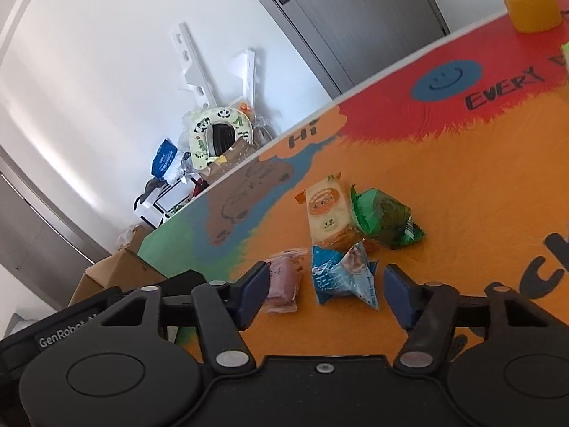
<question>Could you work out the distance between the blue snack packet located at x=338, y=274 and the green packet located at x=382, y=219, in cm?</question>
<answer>4.5 cm</answer>
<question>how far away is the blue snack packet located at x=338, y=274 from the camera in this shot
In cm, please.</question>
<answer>19.3 cm</answer>
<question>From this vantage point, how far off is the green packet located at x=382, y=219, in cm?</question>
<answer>19.8 cm</answer>
